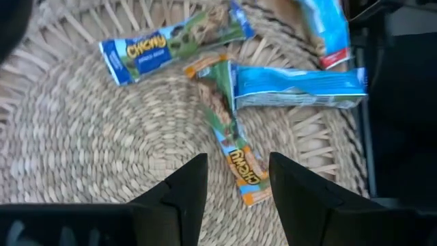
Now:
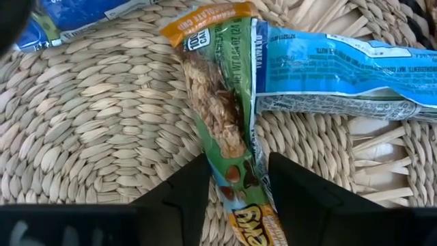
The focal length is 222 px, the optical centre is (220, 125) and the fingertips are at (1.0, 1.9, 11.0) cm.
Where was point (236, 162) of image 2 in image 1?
[228, 126]
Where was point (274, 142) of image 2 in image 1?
[248, 125]
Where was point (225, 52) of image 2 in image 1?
[217, 76]
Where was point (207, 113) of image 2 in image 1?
[211, 104]
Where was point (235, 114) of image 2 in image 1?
[226, 105]
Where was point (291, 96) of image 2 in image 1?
[252, 95]
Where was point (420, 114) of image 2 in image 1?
[317, 100]
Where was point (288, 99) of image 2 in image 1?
[251, 97]
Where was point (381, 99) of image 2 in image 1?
[295, 93]
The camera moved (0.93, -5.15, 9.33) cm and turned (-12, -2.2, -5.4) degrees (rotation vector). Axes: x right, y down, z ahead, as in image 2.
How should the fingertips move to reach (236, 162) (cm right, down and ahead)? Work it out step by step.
In image 1: (228, 126)
Lens distortion: small
With the camera's turn undone = (228, 126) rotated by (12, 2.2, 5.4) degrees = (239, 80)
Shift in y = 80 - 162 = -82 px
Pixels from centre = 80 - 125 = -45 px
Depth = (focal length × move down - pixels from centre × move ahead) / shift = (222 × (-5.15) - (-45) × 9.33) / (-82) = (-1143.3 - (-419.85)) / (-82) = -723.45 / (-82) = 8.8 cm
Right of the camera = (x - centre x) × depth / focal length = (236 - 220) × 8.8 / 222 = 0.6 cm
Down from the camera = (y - centre y) × depth / focal length = (162 - 125) × 8.8 / 222 = 1.5 cm
From the fingertips = (right, down, depth) - fingertips = (0.6, 1.5, 8.8) - (1.0, 1.9, 11.0) = (-0.4, -0.4, -2.2) cm
Between the fingers? maybe
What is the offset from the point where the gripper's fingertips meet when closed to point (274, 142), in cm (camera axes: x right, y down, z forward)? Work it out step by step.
In image 1: (248, 125)
Lens distortion: small
With the camera's turn undone = (248, 125) rotated by (12, 2.2, 5.4) degrees = (260, 81)
Shift in y = 81 - 142 = -61 px
Pixels from centre = 81 - 125 = -44 px
Depth = (focal length × move down - pixels from centre × move ahead) / shift = (222 × (-5.15) - (-44) × 9.33) / (-61) = (-1143.3 - (-410.52)) / (-61) = -732.78 / (-61) = 12.0 cm
Right of the camera = (x - centre x) × depth / focal length = (274 - 220) × 12.0 / 222 = 2.9 cm
Down from the camera = (y - centre y) × depth / focal length = (142 - 125) × 12.0 / 222 = 0.9 cm
From the fingertips = (right, down, depth) - fingertips = (2.9, 0.9, 12.0) - (1.0, 1.9, 11.0) = (1.9, -1.0, 1.0) cm
Between the fingers? maybe
